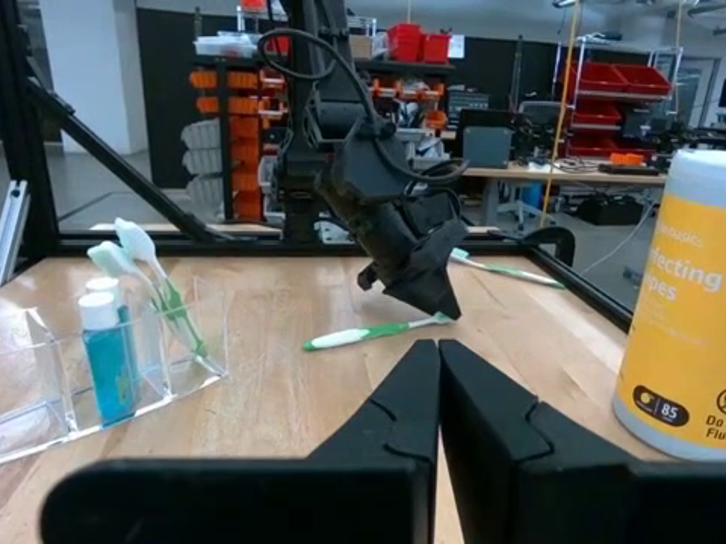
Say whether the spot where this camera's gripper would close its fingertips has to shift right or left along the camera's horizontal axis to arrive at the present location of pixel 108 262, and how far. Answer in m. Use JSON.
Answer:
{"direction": "left", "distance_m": 0.171}

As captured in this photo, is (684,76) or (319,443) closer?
(319,443)

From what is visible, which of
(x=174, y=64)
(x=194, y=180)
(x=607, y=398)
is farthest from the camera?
(x=174, y=64)

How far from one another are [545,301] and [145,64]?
447.8cm

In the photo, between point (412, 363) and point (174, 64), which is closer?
point (412, 363)

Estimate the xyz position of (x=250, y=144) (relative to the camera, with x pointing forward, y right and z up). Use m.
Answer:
(2.716, -0.618, 0.704)

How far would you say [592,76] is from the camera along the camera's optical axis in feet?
15.505

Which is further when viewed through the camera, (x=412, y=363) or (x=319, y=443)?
(x=319, y=443)

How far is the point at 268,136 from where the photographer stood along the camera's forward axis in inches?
102.80

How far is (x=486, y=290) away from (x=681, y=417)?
0.326 metres

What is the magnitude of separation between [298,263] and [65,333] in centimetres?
31.0

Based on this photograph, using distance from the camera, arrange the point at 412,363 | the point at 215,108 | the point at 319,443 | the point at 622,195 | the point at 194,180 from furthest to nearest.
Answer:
the point at 622,195, the point at 194,180, the point at 215,108, the point at 319,443, the point at 412,363

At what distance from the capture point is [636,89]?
15.320 feet

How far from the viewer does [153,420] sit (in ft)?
1.214

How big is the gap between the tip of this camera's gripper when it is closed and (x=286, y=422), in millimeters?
291

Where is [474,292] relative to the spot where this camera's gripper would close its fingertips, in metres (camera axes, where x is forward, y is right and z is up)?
(0.528, 0.131, -0.008)

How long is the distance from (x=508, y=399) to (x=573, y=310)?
576mm

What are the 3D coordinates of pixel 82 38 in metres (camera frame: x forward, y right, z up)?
(4.605, -2.596, 2.165)

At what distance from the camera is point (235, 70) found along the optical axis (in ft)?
8.439

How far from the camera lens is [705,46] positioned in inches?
193.26

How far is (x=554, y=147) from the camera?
8.374 feet

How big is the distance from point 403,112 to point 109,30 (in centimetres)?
373.3

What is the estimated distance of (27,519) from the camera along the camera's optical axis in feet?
0.932

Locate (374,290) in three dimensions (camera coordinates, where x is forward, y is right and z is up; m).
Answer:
(0.630, 0.015, -0.025)

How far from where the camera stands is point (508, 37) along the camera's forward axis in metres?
4.988

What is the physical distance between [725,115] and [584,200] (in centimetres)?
179.7

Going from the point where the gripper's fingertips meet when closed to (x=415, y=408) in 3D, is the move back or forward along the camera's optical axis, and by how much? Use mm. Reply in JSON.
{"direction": "back", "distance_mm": 38}
